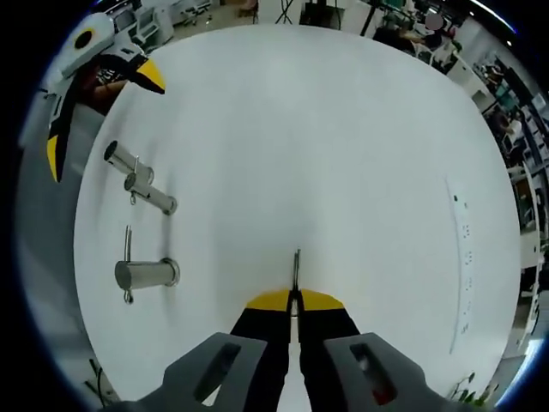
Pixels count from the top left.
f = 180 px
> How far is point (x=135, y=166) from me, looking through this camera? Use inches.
3.7
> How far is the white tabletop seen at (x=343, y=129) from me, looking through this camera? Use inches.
7.4
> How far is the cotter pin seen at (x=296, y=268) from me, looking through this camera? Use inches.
5.7
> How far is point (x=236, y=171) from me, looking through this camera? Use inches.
6.4
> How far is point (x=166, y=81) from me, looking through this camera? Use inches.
7.7
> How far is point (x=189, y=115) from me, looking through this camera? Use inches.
7.0
